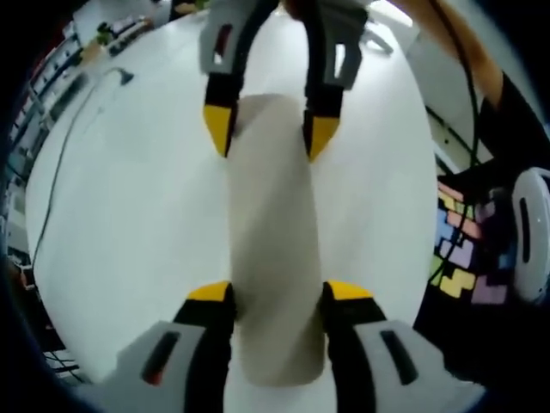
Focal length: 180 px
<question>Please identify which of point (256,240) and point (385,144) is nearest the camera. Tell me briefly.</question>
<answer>That's point (256,240).</answer>
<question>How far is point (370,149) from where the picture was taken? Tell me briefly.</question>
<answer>It's about 177 mm away.</answer>
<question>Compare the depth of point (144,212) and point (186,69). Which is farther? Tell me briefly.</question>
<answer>Point (186,69), by depth.</answer>
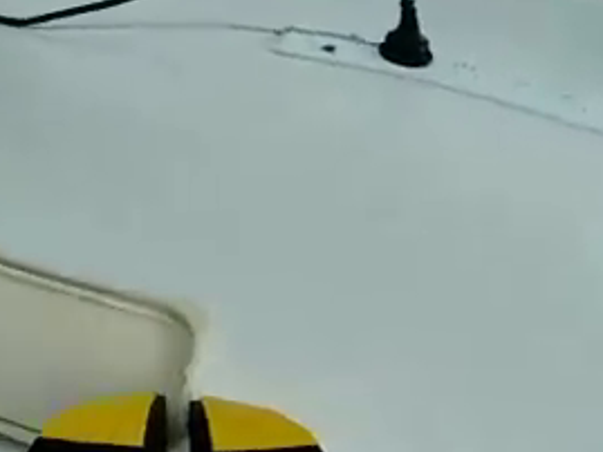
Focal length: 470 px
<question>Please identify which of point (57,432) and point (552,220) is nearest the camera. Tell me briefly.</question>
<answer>That's point (57,432).</answer>
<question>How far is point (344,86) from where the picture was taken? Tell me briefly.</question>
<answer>It's about 277 mm away.</answer>
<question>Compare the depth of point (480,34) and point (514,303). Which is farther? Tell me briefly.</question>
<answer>Point (480,34), by depth.</answer>
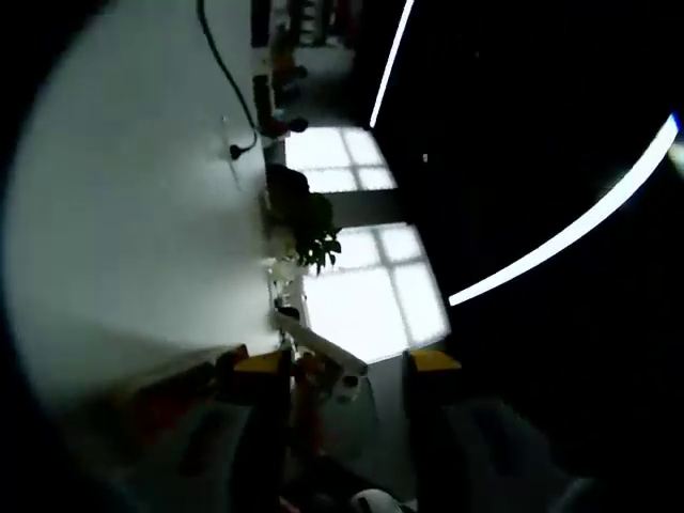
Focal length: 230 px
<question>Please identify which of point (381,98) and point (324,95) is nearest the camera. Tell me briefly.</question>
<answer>That's point (381,98).</answer>
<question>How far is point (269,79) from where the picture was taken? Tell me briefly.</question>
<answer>It's about 2011 mm away.</answer>
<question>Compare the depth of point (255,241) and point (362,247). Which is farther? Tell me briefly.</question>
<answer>Point (362,247), by depth.</answer>
